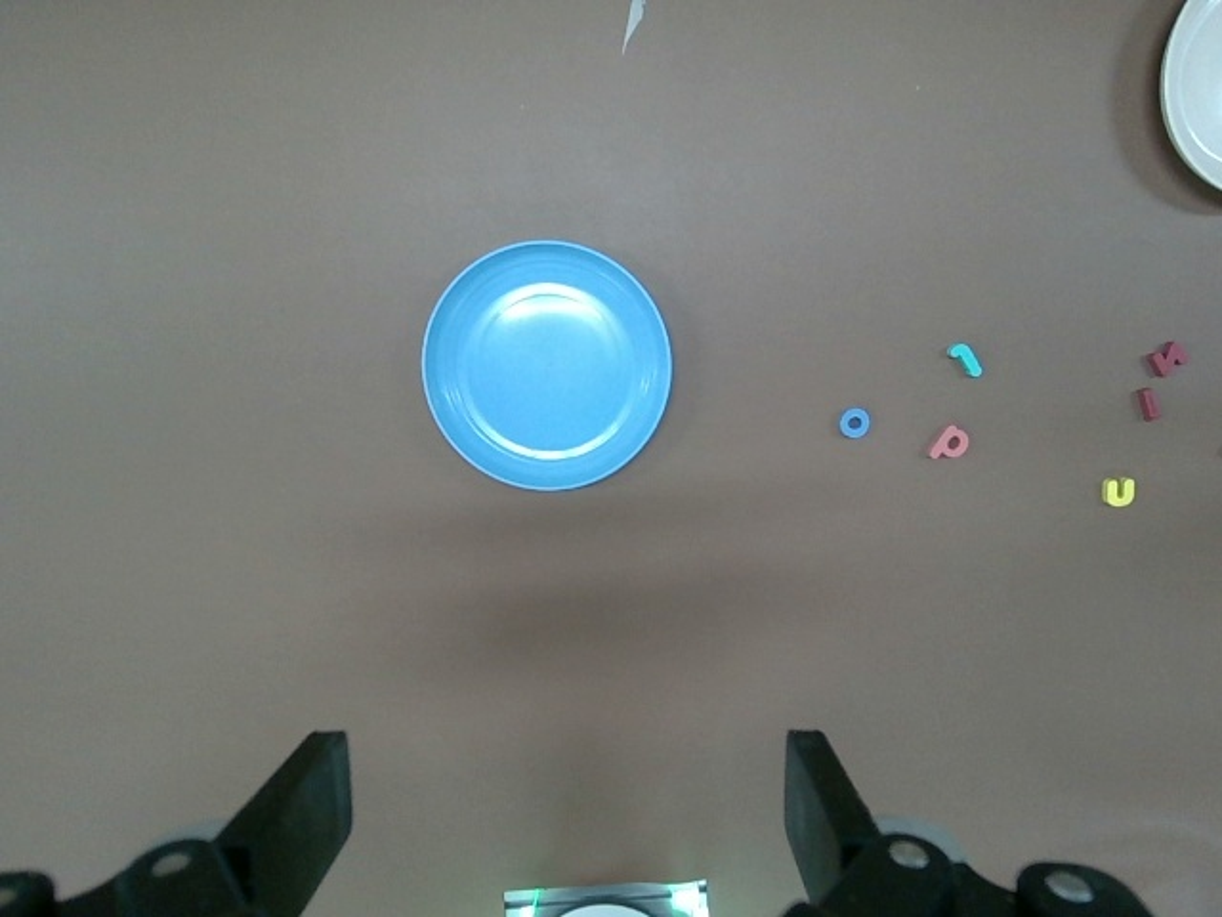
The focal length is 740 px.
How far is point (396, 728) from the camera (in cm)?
66.8
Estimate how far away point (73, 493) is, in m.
0.624
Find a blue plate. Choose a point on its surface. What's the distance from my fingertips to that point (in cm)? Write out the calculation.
Where the fingertips would meet: at (570, 746), depth: about 16.4 cm
Blue plate: at (548, 362), depth: about 60.4 cm
Forward = object depth - fingertip depth = 60.4 - 16.4 = 44.0 cm
Right of the fingertips: about -4.5 cm
Down from the fingertips: about -14.8 cm
Straight-line distance = sqrt(forward^2 + right^2 + down^2) = sqrt(44.0^2 + (-4.5)^2 + (-14.8)^2) = 46.6 cm
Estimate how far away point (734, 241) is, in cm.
59.5
